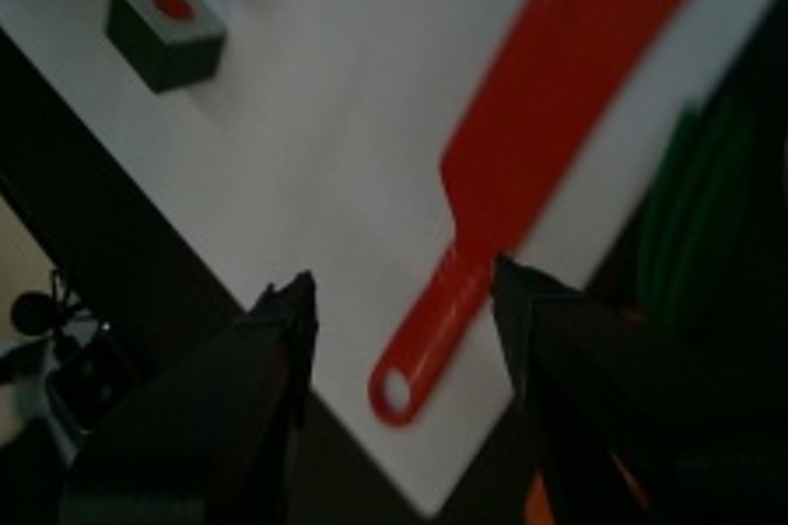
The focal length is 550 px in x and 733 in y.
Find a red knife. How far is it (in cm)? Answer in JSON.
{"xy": [541, 99], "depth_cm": 20.4}
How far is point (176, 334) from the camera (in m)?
0.34
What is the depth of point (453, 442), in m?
0.24
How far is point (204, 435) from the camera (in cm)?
7.9
